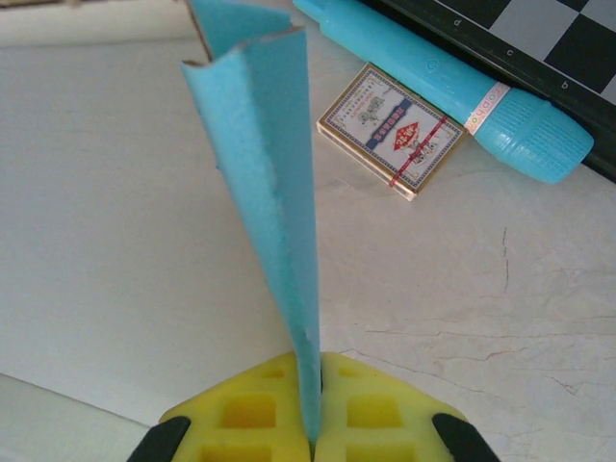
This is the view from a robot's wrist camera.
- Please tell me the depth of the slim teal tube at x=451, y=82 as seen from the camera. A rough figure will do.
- 10 inches
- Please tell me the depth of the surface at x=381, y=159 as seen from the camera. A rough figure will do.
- 10 inches
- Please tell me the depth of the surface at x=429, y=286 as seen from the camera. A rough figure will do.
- 10 inches
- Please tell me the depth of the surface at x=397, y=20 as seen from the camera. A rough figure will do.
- 10 inches
